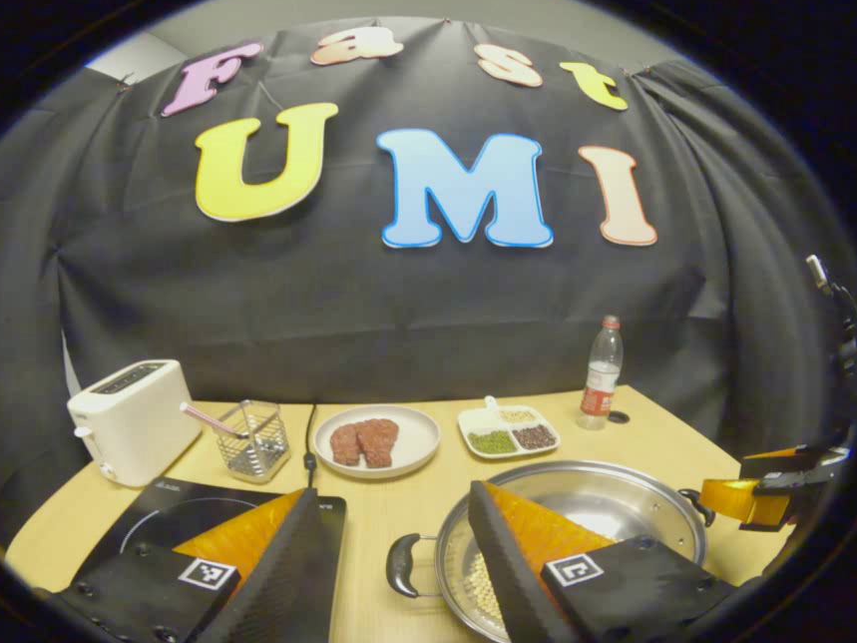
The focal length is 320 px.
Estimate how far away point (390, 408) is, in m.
0.604
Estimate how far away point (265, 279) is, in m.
0.617
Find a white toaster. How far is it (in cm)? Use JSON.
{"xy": [136, 430], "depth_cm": 37.2}
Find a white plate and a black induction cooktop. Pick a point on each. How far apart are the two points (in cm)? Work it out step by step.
White plate: at (415, 445), depth ≈ 51.2 cm
Black induction cooktop: at (181, 508), depth ≈ 29.7 cm
Offset in the image plane ≈ 31.5 cm
Depth offset = 51.2 − 29.7 = 21.5 cm
Total distance = √(offset in the image plane² + depth offset²) = √(31.5² + 21.5²) = 38.1 cm
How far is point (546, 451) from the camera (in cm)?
43.7
